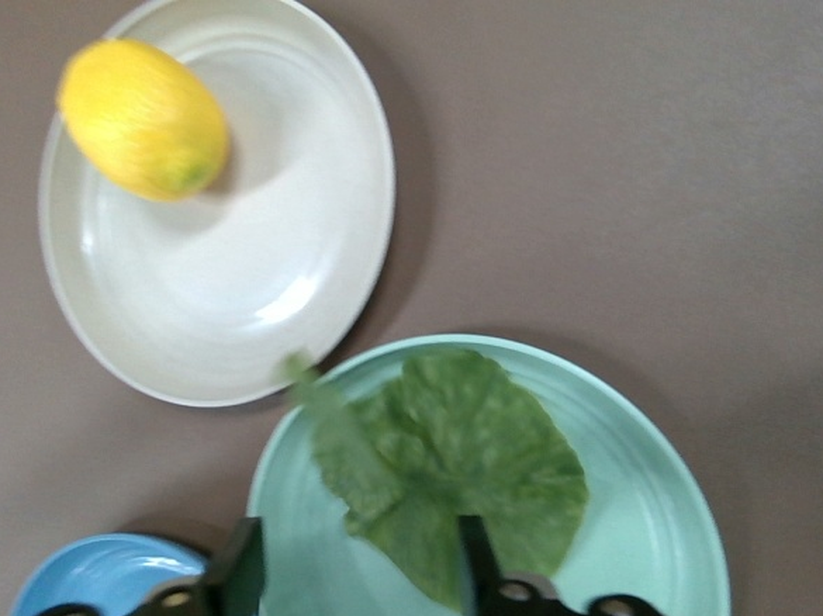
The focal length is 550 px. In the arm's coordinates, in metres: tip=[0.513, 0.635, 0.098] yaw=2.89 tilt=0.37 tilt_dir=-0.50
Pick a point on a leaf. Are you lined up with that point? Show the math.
Leaf: pixel (450, 442)
Going straight down, the gripper lands at: (427, 475)
Error right in the image ~ 0.010 m
Error up in the image ~ 0.014 m
Image right, in the arm's axes = (cos(yaw), sin(yaw)) = (cos(2.89), sin(2.89)) = (-0.969, 0.249)
Image up, in the arm's axes = (-sin(yaw), cos(yaw)) = (-0.249, -0.969)
Move = error right * image right + error up * image up = 0.010 * (-0.969, 0.249) + 0.014 * (-0.249, -0.969) = (-0.013, -0.011) m
New position = tip + move = (0.513, 0.635) + (-0.013, -0.011) = (0.500, 0.624) m
Distance to move = sqrt((-0.013)**2 + (-0.011)**2) = 0.017 m
Lined up (within 0.02 m)? 0.017 < 0.02, so yes
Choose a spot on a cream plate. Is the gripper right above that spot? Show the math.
Cream plate: pixel (190, 296)
Going straight down, the gripper lands at: (427, 475)
Error right in the image ~ -0.132 m
Error up in the image ~ 0.081 m
Image right, in the arm's axes = (cos(yaw), sin(yaw)) = (cos(2.89), sin(2.89)) = (-0.969, 0.249)
Image up, in the arm's axes = (-sin(yaw), cos(yaw)) = (-0.249, -0.969)
Move = error right * image right + error up * image up = -0.132 * (-0.969, 0.249) + 0.081 * (-0.249, -0.969) = (0.108, -0.111) m
New position = tip + move = (0.513, 0.635) + (0.108, -0.111) = (0.621, 0.524) m
Distance to move = sqrt(0.108**2 + (-0.111)**2) = 0.155 m
Lined up (within 0.02 m)? 0.155 >= 0.02, so no
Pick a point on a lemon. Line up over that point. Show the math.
Lemon: pixel (141, 116)
Going straight down, the gripper lands at: (427, 475)
Error right in the image ~ -0.109 m
Error up in the image ~ 0.152 m
Image right, in the arm's axes = (cos(yaw), sin(yaw)) = (cos(2.89), sin(2.89)) = (-0.969, 0.249)
Image up, in the arm's axes = (-sin(yaw), cos(yaw)) = (-0.249, -0.969)
Move = error right * image right + error up * image up = -0.109 * (-0.969, 0.249) + 0.152 * (-0.249, -0.969) = (0.068, -0.174) m
New position = tip + move = (0.513, 0.635) + (0.068, -0.174) = (0.581, 0.461) m
Distance to move = sqrt(0.068**2 + (-0.174)**2) = 0.187 m
Already lined up (within 0.02 m)? 0.187 >= 0.02, so no
